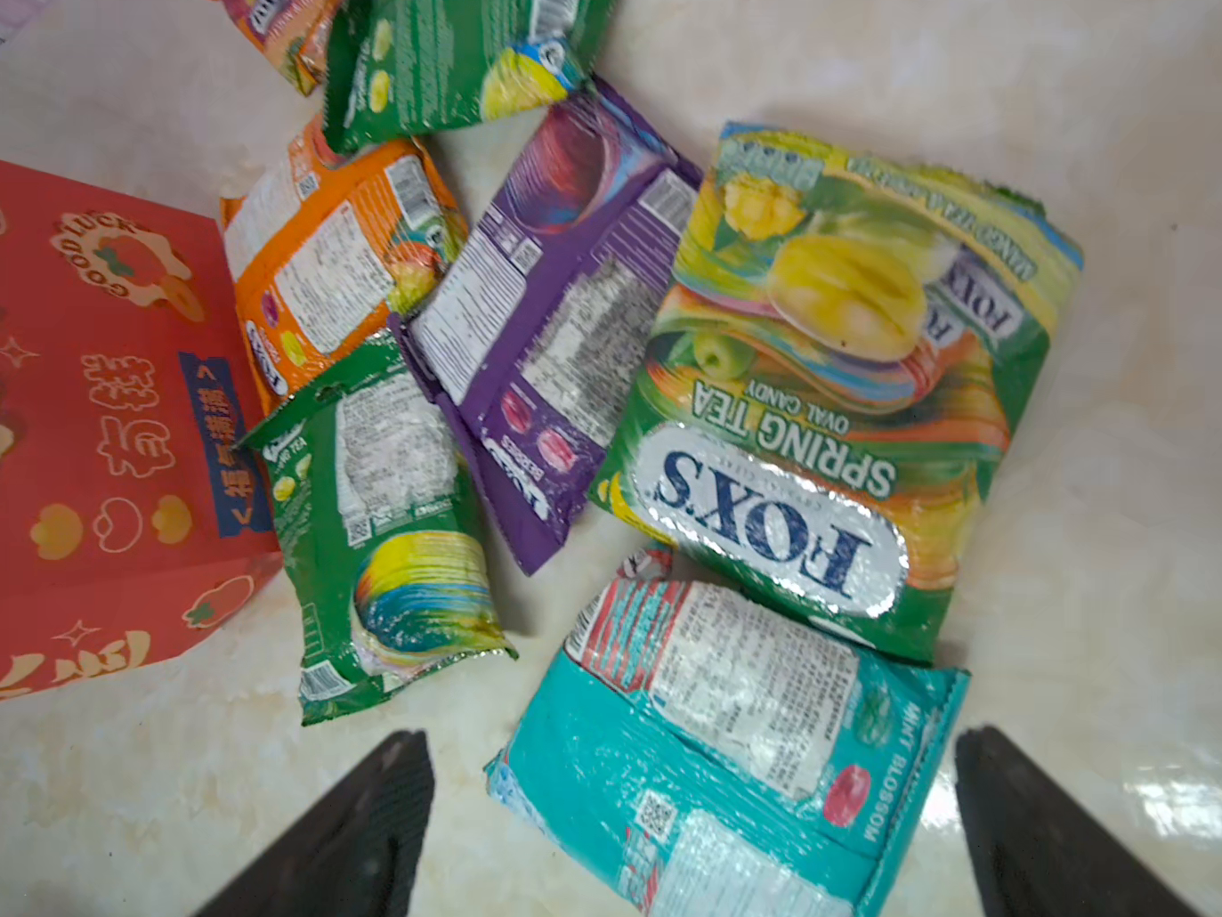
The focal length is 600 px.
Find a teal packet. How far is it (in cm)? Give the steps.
Location: (726, 766)
Edge pixels: (527, 708), (908, 844)
Span in pixels = √((908 − 527)² + (844 − 708)²) = 405 px
Actual span ≈ 13.4 cm
Depth = focal length × actual span ÷ span in pixels = 600 × 13.4 ÷ 405 = 19.9 cm
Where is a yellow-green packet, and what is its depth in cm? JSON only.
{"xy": [837, 386], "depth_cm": 18.8}
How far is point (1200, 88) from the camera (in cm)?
18.6
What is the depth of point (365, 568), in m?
0.260
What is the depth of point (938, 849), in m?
0.199
